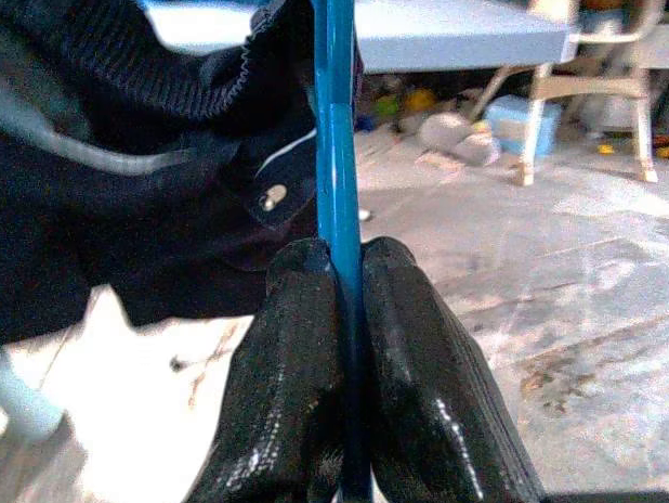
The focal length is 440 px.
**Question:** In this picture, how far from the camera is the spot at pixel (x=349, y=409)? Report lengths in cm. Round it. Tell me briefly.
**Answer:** It's about 7 centimeters away.

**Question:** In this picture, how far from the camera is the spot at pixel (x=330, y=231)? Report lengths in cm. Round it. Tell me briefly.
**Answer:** It's about 9 centimeters away.

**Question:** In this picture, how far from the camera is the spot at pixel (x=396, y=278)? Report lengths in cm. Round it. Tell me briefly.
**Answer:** It's about 7 centimeters away.

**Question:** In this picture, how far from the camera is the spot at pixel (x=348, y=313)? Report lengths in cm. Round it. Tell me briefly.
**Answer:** It's about 8 centimeters away.

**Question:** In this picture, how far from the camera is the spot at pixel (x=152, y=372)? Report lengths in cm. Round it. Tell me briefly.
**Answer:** It's about 103 centimeters away.

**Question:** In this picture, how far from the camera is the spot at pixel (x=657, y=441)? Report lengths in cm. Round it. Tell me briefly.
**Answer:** It's about 89 centimeters away.

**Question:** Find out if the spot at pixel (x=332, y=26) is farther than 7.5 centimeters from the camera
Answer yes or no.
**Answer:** yes

